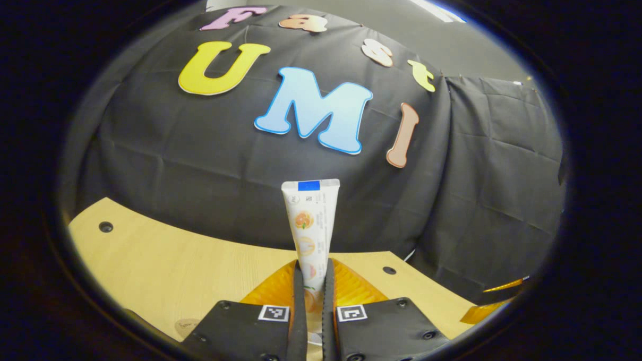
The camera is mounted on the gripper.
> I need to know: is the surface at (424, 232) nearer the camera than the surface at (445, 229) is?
No
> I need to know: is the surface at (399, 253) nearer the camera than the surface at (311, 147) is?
No
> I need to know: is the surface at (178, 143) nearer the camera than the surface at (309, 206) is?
No
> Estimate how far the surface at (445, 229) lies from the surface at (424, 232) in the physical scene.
About 15.2 centimetres
